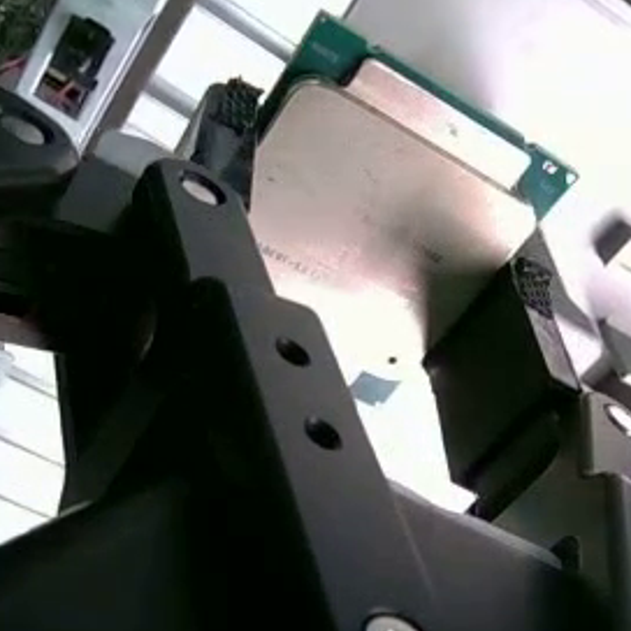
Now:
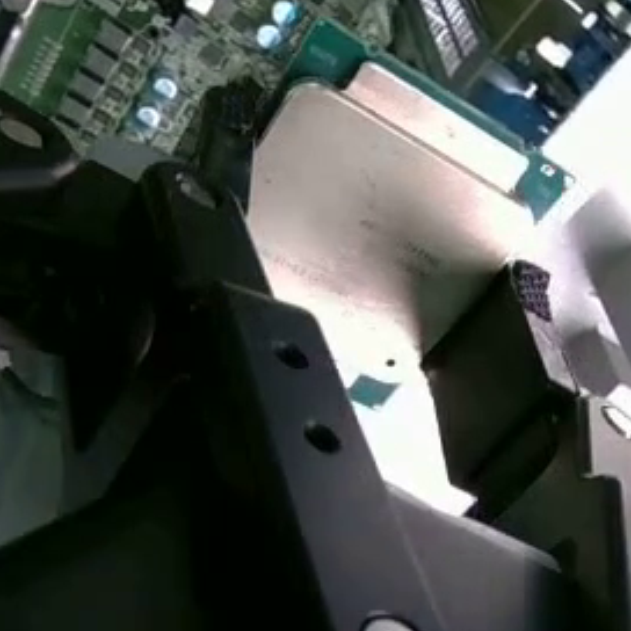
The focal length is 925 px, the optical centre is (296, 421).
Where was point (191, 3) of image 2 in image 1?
out of view
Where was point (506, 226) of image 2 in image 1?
moved
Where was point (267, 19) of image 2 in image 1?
out of view
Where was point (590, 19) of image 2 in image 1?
out of view
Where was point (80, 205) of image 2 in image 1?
on the gripper
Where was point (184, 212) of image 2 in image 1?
on the gripper
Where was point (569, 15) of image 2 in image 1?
out of view
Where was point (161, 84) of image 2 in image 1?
out of view
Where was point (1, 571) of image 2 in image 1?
on the gripper
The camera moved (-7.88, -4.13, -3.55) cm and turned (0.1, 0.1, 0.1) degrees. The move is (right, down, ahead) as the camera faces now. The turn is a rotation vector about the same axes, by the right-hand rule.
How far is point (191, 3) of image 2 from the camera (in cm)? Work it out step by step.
In image 1: out of view, so can't triangulate
Depth: about 30.0 cm
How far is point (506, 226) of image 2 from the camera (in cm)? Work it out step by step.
In image 1: it moved, so can't triangulate
Depth: about 15.5 cm
